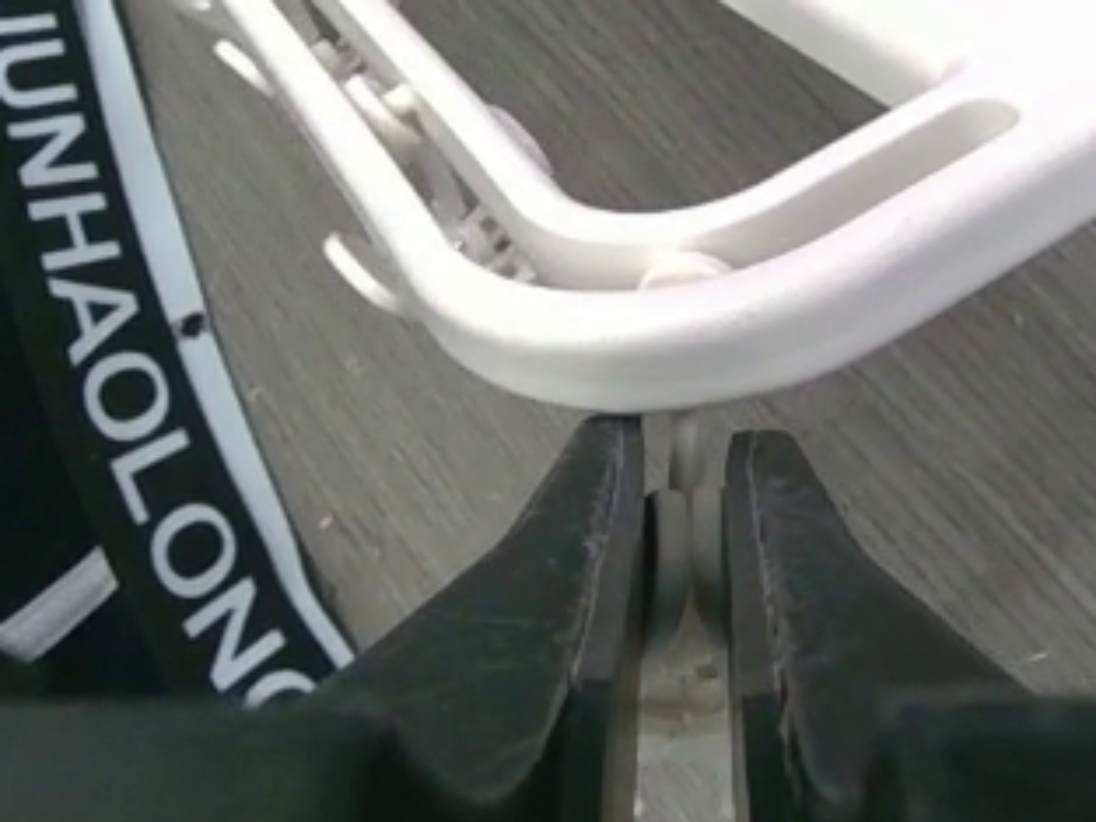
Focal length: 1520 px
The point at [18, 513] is 0.0 cm above the floor.
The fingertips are 14.5 cm off the floor.
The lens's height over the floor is 28.7 cm.
